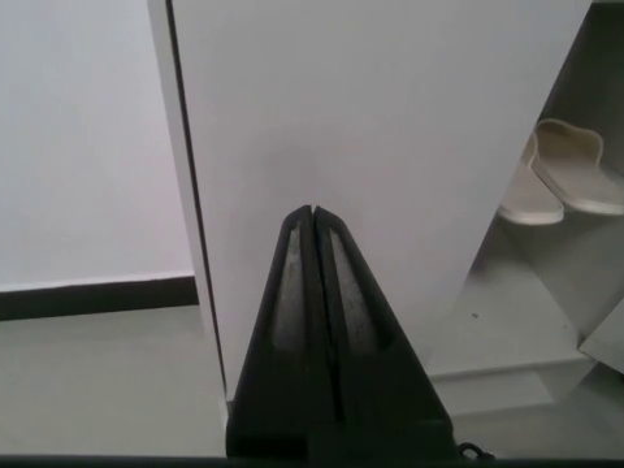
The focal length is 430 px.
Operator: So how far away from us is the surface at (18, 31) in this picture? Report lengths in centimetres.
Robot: Around 43.9 centimetres
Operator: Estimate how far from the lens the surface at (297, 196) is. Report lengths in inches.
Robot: Around 11.7 inches
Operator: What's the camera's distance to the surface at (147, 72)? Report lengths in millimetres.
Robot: Around 490 millimetres
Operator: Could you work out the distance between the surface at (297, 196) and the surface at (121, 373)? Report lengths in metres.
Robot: Around 0.520 metres
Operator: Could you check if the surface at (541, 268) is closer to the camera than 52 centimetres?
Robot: No
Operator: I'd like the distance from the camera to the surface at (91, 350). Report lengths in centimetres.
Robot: Around 67.5 centimetres
